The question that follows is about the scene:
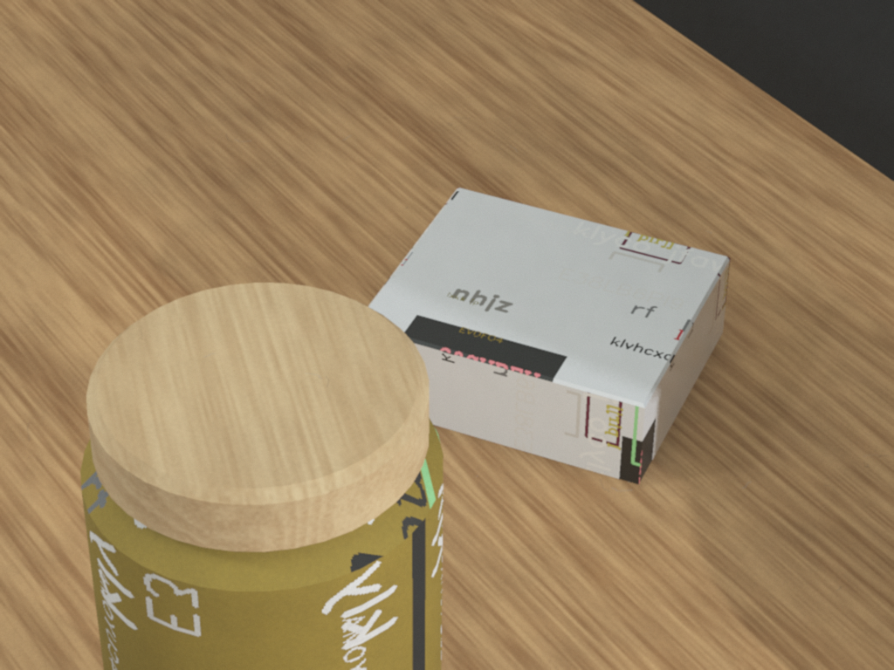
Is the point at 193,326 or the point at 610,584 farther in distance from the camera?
the point at 610,584

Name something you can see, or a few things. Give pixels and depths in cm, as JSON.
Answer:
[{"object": "box", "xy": [556, 330], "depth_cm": 62.3}]

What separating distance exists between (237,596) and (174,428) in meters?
0.031

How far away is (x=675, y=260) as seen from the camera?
648mm

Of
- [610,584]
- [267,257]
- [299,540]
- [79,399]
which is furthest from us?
[267,257]

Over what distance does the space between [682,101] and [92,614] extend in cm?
29.1

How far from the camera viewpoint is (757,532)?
1.979ft

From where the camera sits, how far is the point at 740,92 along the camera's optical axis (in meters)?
0.769

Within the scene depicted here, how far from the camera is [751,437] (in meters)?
0.633

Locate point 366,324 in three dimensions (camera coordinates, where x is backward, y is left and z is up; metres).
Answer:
(-0.425, 0.015, 0.002)

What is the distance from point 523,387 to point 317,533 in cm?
22.1

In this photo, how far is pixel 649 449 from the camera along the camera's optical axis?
618 mm

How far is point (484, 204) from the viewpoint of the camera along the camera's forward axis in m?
0.668

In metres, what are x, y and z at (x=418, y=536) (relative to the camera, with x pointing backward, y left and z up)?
(-0.414, 0.005, -0.036)

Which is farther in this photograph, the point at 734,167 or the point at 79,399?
the point at 734,167

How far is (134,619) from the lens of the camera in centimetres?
41.6

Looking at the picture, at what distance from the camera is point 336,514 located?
15.61 inches

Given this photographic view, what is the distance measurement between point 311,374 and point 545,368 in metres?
0.203
